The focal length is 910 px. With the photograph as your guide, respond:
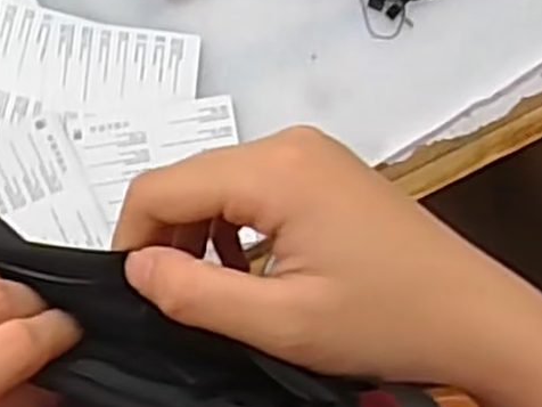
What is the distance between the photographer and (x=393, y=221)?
10.84 inches

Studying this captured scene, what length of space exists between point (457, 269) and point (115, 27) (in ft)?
1.074

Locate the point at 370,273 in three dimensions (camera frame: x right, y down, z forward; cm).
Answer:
(2.8, 2.0, 26.1)

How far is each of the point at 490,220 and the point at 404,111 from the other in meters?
0.411

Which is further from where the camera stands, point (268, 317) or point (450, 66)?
point (450, 66)

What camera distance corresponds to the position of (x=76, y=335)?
28.4cm

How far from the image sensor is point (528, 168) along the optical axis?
2.961 feet

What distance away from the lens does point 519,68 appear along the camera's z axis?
598mm

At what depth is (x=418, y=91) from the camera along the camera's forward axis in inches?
22.92

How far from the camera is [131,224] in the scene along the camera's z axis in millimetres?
278

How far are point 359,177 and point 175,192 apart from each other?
5.6 cm

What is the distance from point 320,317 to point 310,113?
0.320 metres

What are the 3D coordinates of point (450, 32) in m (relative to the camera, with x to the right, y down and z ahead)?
(0.114, -0.109, 0.590)

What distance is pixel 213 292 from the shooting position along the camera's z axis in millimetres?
255

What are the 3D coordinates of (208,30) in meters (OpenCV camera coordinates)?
(-0.038, -0.106, 0.552)

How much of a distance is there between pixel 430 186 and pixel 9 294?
363 mm

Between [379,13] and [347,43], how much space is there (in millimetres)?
29

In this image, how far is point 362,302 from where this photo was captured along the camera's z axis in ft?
0.848

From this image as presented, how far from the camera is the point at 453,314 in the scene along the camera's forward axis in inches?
10.43

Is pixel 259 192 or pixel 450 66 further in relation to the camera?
pixel 450 66
